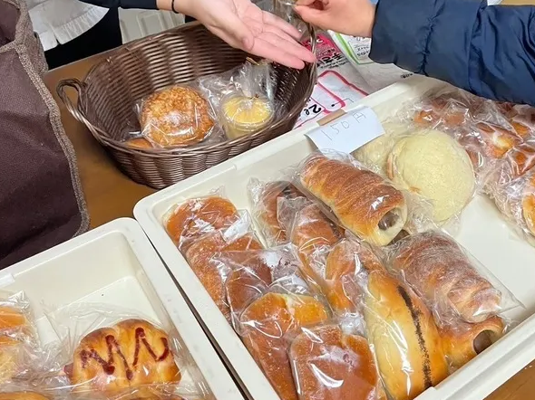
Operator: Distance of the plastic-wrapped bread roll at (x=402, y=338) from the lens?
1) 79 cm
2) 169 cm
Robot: 1
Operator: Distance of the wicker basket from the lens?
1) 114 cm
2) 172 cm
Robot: 1
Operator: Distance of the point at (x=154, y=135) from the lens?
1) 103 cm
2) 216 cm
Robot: 1
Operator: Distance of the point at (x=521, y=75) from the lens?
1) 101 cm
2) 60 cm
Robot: 1
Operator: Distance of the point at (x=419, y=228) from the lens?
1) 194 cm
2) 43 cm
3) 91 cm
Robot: 3
